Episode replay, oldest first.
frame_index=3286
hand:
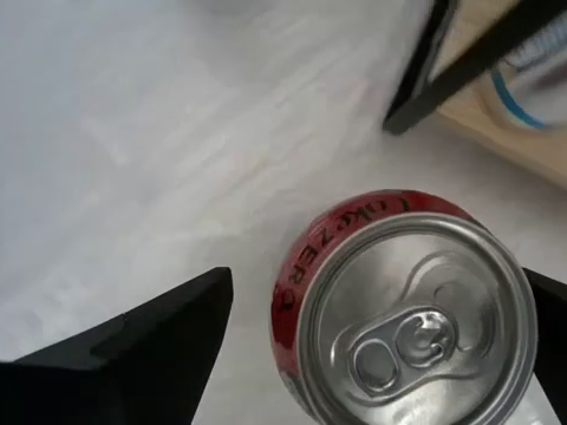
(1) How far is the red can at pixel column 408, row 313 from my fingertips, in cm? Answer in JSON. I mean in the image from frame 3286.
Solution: {"result_cm": 3.0}
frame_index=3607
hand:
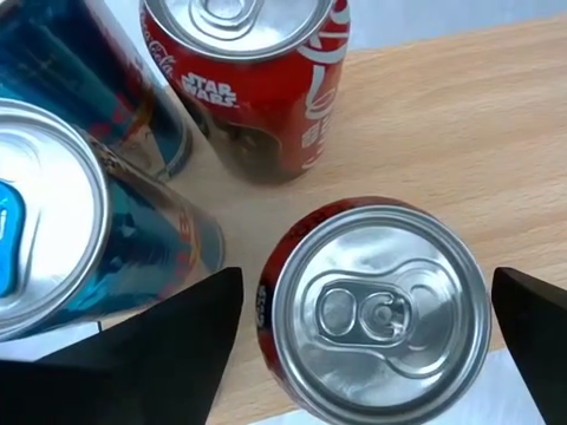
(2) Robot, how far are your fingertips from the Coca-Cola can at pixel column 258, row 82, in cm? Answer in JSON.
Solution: {"result_cm": 6.5}
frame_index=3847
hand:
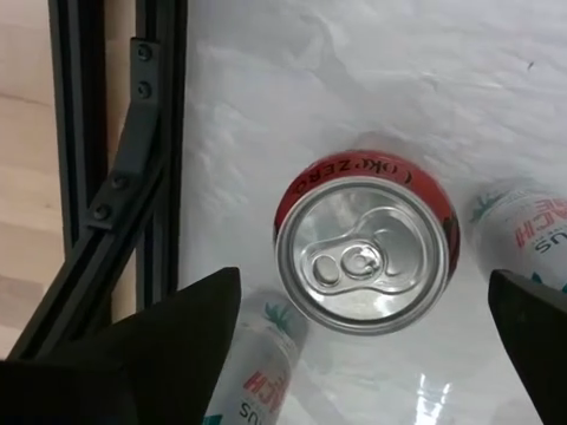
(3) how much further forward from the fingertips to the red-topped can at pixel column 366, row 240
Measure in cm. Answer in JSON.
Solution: {"result_cm": 0.9}
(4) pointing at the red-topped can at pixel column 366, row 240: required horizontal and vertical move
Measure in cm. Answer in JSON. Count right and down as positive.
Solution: {"right_cm": 0.1, "down_cm": -0.9}
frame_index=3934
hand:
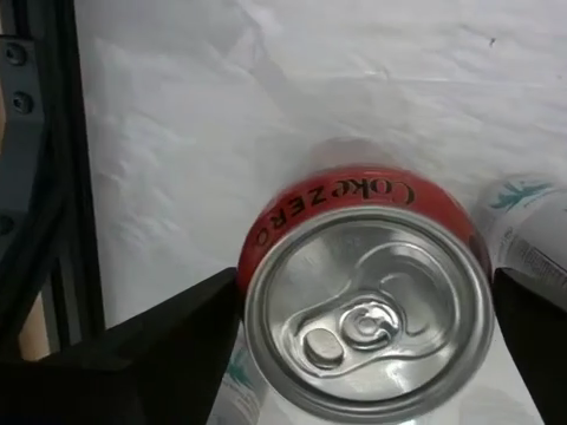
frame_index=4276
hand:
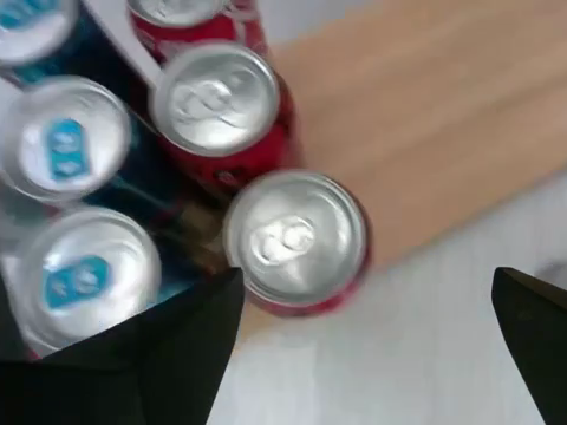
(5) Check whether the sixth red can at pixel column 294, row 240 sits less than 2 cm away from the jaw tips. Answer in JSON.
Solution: {"result": false}
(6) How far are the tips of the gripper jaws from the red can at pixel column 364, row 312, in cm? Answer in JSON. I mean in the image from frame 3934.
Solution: {"result_cm": 1.7}
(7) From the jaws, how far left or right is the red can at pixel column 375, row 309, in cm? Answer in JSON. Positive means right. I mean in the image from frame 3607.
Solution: {"right_cm": 0.1}
